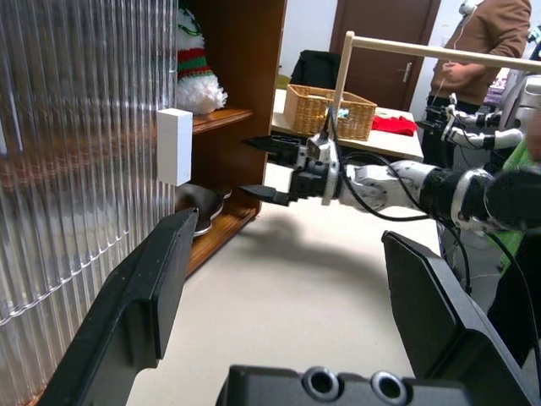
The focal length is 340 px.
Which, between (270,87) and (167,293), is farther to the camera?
(270,87)

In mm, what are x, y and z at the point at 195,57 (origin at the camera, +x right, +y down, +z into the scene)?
(-77, -152, 344)

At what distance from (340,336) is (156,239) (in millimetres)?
298

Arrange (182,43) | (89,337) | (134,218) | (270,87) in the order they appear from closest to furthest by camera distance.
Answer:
(89,337) → (134,218) → (182,43) → (270,87)

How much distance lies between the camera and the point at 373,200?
427mm

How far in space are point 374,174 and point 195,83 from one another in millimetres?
242

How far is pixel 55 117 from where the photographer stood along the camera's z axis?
17.3 cm

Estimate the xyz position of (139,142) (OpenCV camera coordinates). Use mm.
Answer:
(-93, -44, 237)

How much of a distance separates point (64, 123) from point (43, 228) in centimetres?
6.0

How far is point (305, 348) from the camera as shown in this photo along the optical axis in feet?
1.042

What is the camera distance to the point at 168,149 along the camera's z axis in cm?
25.0

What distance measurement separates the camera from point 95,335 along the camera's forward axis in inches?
2.44

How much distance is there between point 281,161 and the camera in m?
0.469

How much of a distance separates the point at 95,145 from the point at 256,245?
0.937 feet

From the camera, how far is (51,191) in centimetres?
18.3

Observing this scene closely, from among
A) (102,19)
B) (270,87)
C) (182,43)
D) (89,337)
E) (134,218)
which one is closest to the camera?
(89,337)

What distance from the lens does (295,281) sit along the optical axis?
1.317ft

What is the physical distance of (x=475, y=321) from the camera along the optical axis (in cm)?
6.9

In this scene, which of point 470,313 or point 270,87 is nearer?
point 470,313

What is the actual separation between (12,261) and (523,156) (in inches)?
49.87

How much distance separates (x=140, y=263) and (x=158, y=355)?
0.023m

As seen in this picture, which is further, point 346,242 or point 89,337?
point 346,242

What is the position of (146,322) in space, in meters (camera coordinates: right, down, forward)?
(-0.026, 0.025, 0.071)
